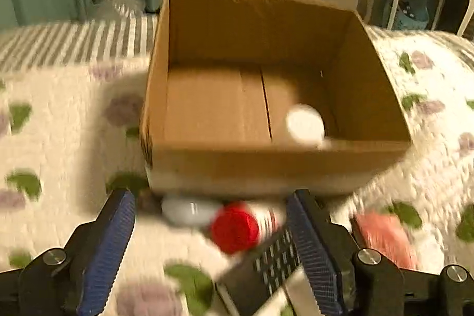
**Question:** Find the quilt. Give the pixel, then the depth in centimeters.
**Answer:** (55, 152), 29.6 centimeters

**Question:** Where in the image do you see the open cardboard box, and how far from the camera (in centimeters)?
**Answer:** (273, 163), 21.3 centimeters

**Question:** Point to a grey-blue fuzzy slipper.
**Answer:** I don't see the grey-blue fuzzy slipper anywhere in the frame.

